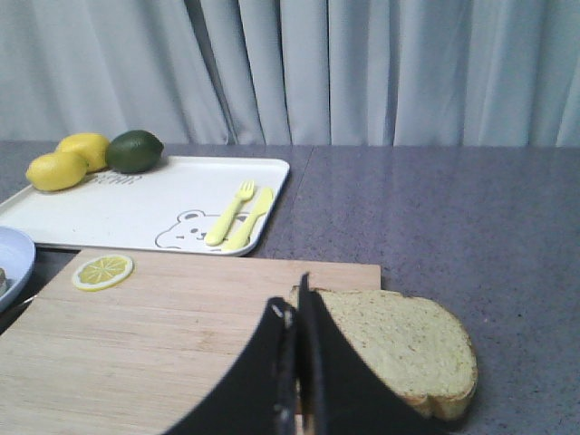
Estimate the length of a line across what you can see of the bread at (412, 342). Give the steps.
Physical size ≈ 12.0 cm
Edges: (355, 291), (471, 396)
Size in pixels = sqrt((471 - 355)^2 + (396 - 291)^2) = 156 px
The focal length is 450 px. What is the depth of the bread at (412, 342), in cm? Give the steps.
Distance from the camera = focal length * physical size / size in pixels = 450 * 12.0 / 156 = 34.6 cm
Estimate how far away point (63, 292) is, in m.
0.438
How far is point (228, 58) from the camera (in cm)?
74.3
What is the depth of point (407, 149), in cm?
75.8
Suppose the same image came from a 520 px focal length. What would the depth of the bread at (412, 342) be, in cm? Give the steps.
Distance from the camera = focal length * physical size / size in pixels = 520 * 12.0 / 156 = 40.0 cm
